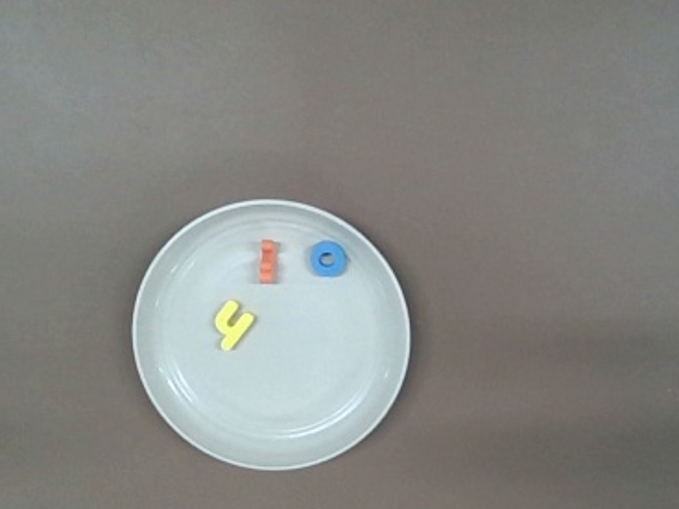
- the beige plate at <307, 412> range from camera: 53.3 cm
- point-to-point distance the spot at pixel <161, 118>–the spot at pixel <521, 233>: 27.0 cm
